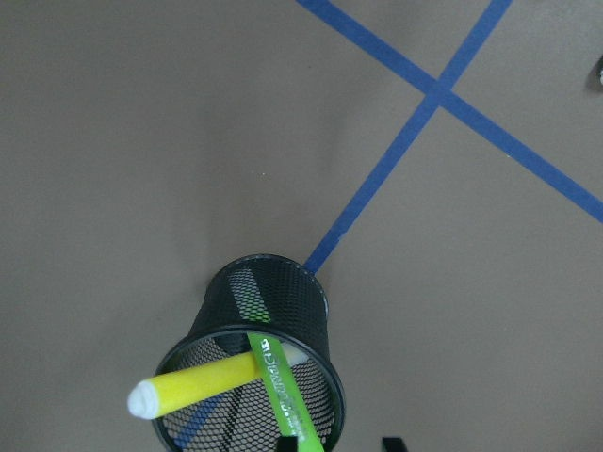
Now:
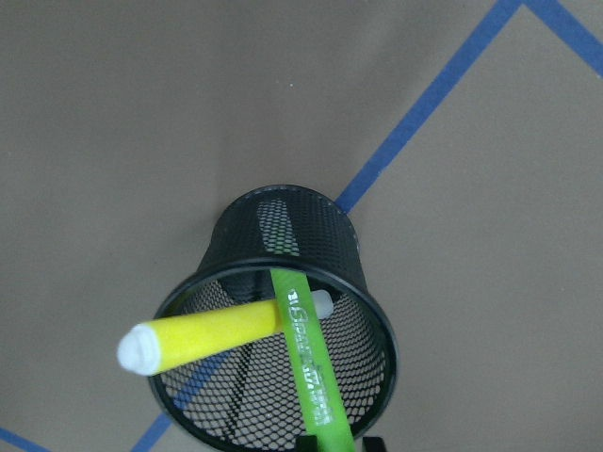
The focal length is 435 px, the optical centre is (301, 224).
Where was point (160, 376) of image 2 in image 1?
[162, 420]
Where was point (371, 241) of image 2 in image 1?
[337, 295]
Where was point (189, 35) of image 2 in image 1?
[181, 140]
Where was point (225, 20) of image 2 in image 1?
[208, 128]
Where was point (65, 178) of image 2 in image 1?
[82, 254]
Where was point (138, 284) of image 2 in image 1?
[143, 340]
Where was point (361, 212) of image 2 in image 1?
[326, 271]
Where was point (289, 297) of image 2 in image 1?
[263, 346]
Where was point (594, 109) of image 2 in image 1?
[508, 181]
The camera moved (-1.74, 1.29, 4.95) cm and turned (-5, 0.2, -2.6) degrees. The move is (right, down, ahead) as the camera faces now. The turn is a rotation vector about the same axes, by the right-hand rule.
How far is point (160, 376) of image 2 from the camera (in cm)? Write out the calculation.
In image 1: (162, 420)
Lens distortion: small
With the camera's turn undone = (162, 420) rotated by (5, -0.2, 2.6) degrees = (157, 370)
Disparity in y = 370 - 376 = -6 px, too small to triangulate
Estimated depth ≈ 16.0 cm
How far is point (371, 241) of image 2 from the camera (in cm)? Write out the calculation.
In image 1: (337, 295)
Lens distortion: small
With the camera's turn undone = (337, 295) rotated by (5, -0.2, 2.6) degrees = (333, 258)
Disparity in x = 333 - 371 = -38 px
Pixels from centre = 333 - 301 = 32 px
Depth = (focal length · move right - pixels from centre · move ahead) / disparity = (435 · (-1.74) - 32 · 4.95) / (-38) = (-756.9 - 158.4) / (-38) = -915.3 / (-38) = 24.1 cm
